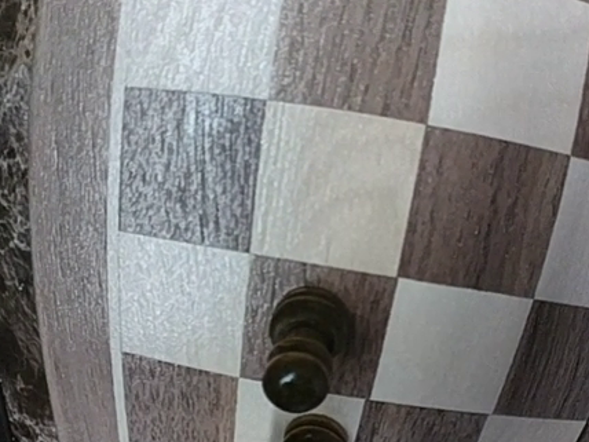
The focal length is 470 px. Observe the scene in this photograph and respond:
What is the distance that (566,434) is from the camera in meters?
0.10

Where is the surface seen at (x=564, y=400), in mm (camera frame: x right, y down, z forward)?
(64, 42, 94)

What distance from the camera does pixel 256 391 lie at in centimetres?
10.4

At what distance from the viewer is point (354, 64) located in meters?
0.08

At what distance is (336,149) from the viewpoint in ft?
0.28

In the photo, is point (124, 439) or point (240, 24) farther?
point (124, 439)

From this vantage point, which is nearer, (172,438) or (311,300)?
(311,300)

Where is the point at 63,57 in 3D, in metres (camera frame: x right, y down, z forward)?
(-0.049, -0.035, 0.089)

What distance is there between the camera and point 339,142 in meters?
0.09

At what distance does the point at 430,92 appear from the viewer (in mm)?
81

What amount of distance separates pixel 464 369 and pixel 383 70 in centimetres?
6.5

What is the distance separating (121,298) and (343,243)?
5.2 cm

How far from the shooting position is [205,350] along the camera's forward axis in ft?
0.34

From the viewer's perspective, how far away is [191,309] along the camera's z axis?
0.10 meters

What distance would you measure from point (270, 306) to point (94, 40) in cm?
6.7

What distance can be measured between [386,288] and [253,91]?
4.6cm

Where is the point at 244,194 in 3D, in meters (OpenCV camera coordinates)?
(-0.010, -0.005, 0.091)

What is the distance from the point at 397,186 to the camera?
87 mm

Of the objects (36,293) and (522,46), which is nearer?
(522,46)

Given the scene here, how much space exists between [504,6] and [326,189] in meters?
0.05
